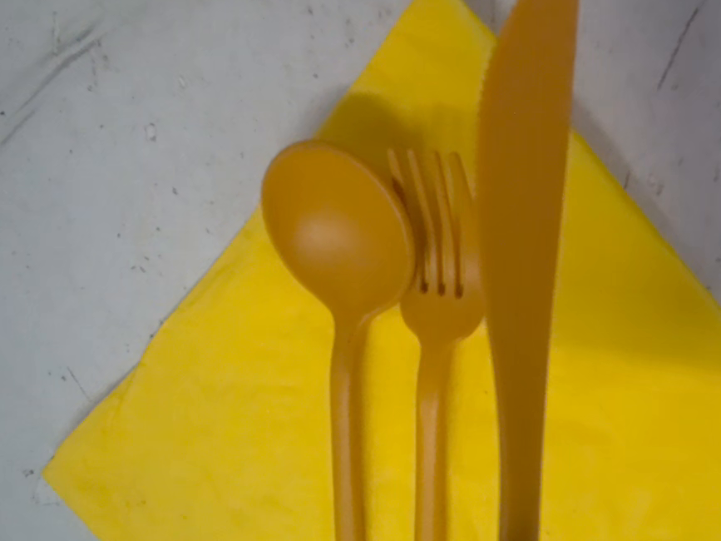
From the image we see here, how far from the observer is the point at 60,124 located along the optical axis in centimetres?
19.5

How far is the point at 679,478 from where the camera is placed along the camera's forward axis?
0.125m

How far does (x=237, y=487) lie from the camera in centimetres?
19.1

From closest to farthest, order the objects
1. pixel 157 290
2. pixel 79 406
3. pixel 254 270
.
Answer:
pixel 254 270, pixel 157 290, pixel 79 406

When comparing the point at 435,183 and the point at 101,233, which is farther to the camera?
the point at 101,233

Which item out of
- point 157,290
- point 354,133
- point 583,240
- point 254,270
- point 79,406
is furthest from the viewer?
point 79,406

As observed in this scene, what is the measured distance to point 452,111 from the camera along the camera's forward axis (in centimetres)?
13.3

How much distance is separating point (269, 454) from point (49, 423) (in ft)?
0.294

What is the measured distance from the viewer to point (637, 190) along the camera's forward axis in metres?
0.119

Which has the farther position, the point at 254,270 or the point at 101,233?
the point at 101,233

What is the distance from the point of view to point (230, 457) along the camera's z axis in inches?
7.47

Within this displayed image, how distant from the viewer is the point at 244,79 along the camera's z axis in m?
0.163

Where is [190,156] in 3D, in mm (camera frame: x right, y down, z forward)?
(-44, -30, 176)

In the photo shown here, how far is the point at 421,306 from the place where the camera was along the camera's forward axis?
0.146 metres

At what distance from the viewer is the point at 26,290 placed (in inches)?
8.57

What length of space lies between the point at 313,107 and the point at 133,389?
10.5cm

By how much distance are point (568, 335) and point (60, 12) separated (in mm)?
163

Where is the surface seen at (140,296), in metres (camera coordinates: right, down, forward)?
(-0.063, 0.008, 0.196)

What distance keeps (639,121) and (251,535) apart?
0.165 meters

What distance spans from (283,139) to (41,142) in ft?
0.269

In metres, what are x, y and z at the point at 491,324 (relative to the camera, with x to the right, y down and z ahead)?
(0.020, 0.007, 0.081)

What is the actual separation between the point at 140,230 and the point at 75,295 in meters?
0.036

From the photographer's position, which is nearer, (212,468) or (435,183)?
(435,183)
